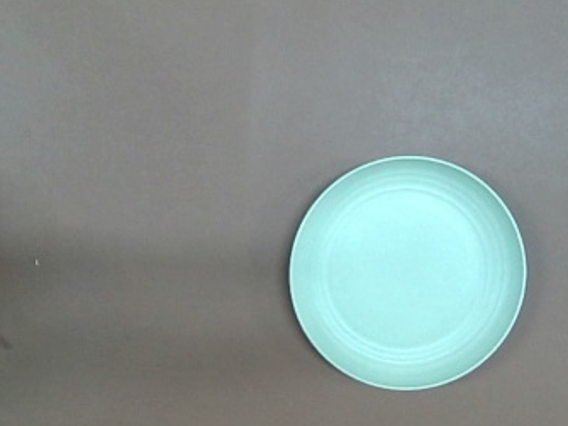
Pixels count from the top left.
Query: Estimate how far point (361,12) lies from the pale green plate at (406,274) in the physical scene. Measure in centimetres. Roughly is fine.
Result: About 25 cm, straight-line.
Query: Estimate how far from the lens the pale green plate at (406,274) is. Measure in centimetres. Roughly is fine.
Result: Around 63 cm.
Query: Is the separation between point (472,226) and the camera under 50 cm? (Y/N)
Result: N.
